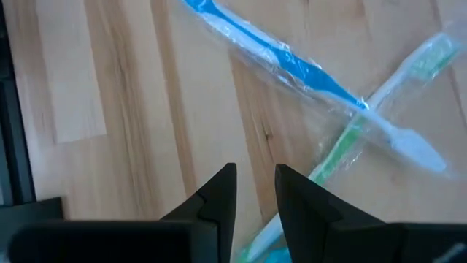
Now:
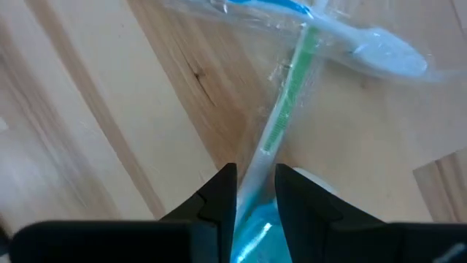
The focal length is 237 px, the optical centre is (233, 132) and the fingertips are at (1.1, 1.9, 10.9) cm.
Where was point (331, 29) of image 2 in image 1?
[377, 122]
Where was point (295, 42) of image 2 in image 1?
[346, 124]
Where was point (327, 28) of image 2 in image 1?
[374, 120]
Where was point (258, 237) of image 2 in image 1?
out of view
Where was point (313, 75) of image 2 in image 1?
[355, 154]
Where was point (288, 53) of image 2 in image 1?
[339, 131]
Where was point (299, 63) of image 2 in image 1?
[346, 139]
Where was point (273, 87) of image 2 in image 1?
[321, 151]
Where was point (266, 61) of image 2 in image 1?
[321, 133]
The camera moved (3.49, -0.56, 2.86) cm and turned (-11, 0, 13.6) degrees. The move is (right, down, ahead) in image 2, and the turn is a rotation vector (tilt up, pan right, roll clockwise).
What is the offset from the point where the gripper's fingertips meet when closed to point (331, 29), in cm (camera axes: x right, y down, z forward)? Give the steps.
Match in image 1: (377, 122)
Lens distortion: small
Without the rotation = (377, 122) rotated by (11, 0, -13.6) degrees = (371, 40)
Shift in x = 371 − 331 = 40 px
Pixels from centre = 371 − 233 = 138 px
Depth = (focal length × move right − pixels from centre × move ahead) / shift = (237 × 3.49 − 138 × 2.86) / 40 = (827.13 − 394.68) / 40 = 432.45 / 40 = 10.8 cm
Right of the camera = (x − centre x) × depth / focal length = (331 − 233) × 10.8 / 237 = 4.5 cm
Down from the camera = (y − centre y) × depth / focal length = (29 − 132) × 10.8 / 237 = -4.7 cm
From the fingertips = (right, down, depth) − fingertips = (4.5, -4.7, 10.8) − (1.1, 1.9, 10.9) = (3.4, -6.6, -0.1) cm
Between the fingers? no
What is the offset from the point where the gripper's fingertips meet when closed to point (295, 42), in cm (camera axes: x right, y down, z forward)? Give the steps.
Match in image 1: (346, 124)
Lens distortion: small
Without the rotation = (346, 124) rotated by (11, 0, -13.6) degrees = (339, 50)
Shift in x = 339 − 295 = 44 px
Pixels from centre = 339 − 233 = 106 px
Depth = (focal length × move right − pixels from centre × move ahead) / shift = (237 × 3.49 − 106 × 2.86) / 44 = (827.13 − 303.16) / 44 = 523.97 / 44 = 11.9 cm
Right of the camera = (x − centre x) × depth / focal length = (295 − 233) × 11.9 / 237 = 3.1 cm
Down from the camera = (y − centre y) × depth / focal length = (42 − 132) × 11.9 / 237 = -4.5 cm
From the fingertips = (right, down, depth) − fingertips = (3.1, -4.5, 11.9) − (1.1, 1.9, 10.9) = (2.0, -6.4, 1.0) cm
Between the fingers? no
